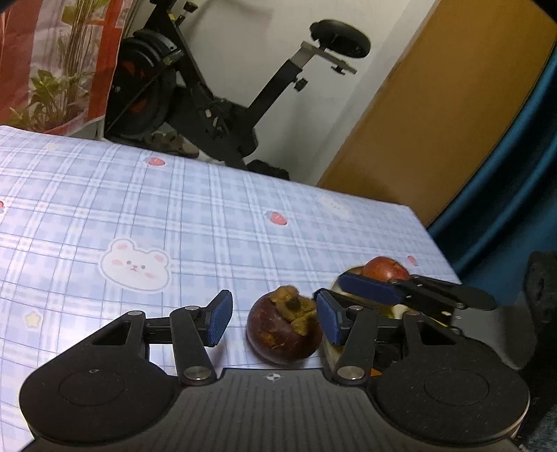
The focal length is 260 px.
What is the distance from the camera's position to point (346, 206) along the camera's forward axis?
44.1 centimetres

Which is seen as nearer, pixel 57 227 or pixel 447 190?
pixel 57 227

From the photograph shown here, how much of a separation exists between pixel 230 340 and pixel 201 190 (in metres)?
0.18

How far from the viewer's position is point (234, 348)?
0.636ft

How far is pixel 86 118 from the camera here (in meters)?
0.70

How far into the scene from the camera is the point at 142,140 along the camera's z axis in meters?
0.99

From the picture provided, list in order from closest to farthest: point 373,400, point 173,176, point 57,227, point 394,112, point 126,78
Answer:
point 373,400, point 57,227, point 173,176, point 394,112, point 126,78

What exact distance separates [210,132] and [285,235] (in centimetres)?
76.9

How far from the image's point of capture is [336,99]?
1035mm

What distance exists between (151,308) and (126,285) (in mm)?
30

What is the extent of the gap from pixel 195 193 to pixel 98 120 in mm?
890

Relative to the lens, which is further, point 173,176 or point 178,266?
point 173,176

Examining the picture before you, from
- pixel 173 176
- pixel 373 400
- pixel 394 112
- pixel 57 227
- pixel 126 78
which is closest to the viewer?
pixel 373 400

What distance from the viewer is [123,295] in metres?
0.18

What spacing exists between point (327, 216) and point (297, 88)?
600 millimetres

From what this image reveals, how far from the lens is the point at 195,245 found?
247 millimetres

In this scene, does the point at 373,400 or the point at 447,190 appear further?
the point at 447,190

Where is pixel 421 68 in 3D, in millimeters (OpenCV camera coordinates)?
(294, -346, 407)

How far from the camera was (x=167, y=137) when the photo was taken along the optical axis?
3.519 feet

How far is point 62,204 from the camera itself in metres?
0.19

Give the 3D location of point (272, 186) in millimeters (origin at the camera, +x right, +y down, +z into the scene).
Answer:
(-12, -68, 377)

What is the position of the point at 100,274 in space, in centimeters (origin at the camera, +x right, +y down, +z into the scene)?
(-15.1, 3.5, 17.8)

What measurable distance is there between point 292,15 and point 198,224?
105.2 centimetres
